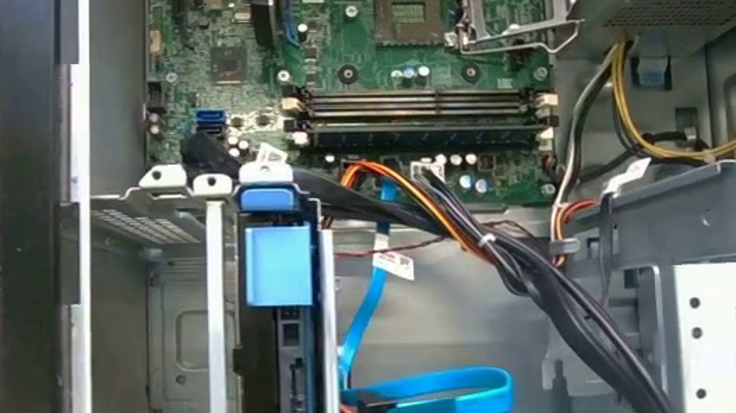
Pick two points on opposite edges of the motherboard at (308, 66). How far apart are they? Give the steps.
True span: about 24.3 cm
Endpoints: (148, 66), (550, 66)
Apparent span = 550 - 148 = 402 px
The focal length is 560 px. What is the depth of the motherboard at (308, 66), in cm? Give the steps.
Depth = focal length * true span / apparent span = 560 * 24.3 / 402 = 33.9 cm
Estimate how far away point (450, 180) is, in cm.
32.9
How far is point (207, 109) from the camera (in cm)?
32.7
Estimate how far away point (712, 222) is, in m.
0.210
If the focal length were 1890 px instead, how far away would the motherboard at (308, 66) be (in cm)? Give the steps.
Depth = focal length * true span / apparent span = 1890 * 24.3 / 402 = 114.2 cm
